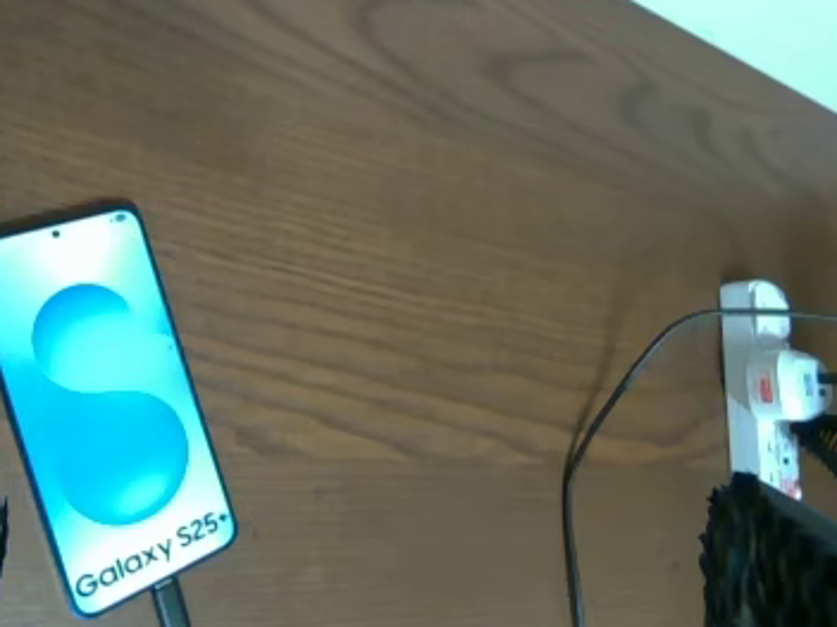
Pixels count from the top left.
If the hand sits mid-frame, which side of it, left or right, has less room to spare because of the phone?
=> left
If the camera panned right, would the phone's distance from the centre of the view grow?
=> yes
